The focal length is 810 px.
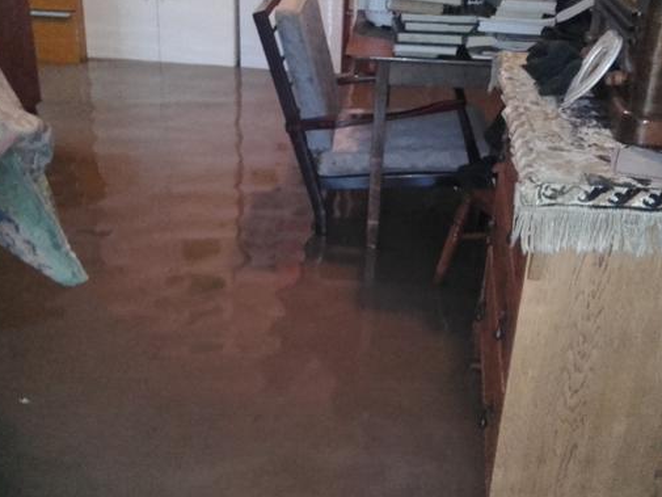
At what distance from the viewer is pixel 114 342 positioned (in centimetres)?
228

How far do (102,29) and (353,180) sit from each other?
319 centimetres

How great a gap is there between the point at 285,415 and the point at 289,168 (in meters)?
1.77

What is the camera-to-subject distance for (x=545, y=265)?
130 cm

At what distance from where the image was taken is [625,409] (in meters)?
1.40

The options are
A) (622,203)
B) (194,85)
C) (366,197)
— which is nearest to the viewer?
(622,203)

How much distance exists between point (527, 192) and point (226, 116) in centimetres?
324

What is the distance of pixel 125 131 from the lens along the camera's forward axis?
4001mm

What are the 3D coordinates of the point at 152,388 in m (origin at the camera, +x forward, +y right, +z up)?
(2.10, -0.47, -0.37)

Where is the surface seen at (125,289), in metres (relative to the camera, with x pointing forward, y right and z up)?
(2.56, -0.66, -0.13)

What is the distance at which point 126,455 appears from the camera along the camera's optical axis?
1868 mm

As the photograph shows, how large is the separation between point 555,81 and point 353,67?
158cm

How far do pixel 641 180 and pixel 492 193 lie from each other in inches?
49.5

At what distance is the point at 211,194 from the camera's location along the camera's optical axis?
3.29m

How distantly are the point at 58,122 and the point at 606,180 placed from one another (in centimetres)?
347

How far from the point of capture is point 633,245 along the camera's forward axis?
126 centimetres

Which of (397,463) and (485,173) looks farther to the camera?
(485,173)

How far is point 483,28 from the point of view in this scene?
2536mm

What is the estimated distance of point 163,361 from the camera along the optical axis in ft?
7.26

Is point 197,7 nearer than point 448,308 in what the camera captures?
No

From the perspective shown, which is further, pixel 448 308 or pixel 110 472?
pixel 448 308

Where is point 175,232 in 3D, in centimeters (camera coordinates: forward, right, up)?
(295, -57, 6)

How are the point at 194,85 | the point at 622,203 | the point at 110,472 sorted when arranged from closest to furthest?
1. the point at 622,203
2. the point at 110,472
3. the point at 194,85
